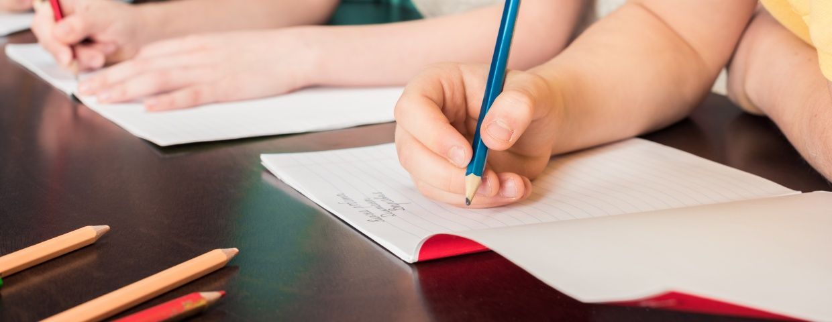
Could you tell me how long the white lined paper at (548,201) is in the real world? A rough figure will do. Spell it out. Ten inches
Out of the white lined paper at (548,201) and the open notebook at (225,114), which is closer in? The white lined paper
